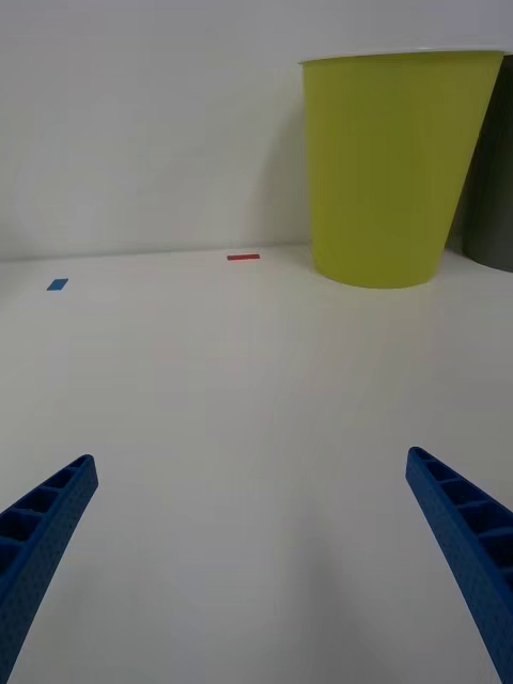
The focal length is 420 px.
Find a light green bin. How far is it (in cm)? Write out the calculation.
Pixel: (389, 162)
Opposite edges: (402, 54), (414, 285)
Apparent span = √((414 - 402)² + (285 - 54)²) = 231 px
Real span ≈ 23.0 cm
Distance = focal length × real span / apparent span = 420 × 23.0 / 231 = 41.8 cm
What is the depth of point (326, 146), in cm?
43.4
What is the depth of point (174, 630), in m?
0.18
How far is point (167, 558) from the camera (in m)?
0.21
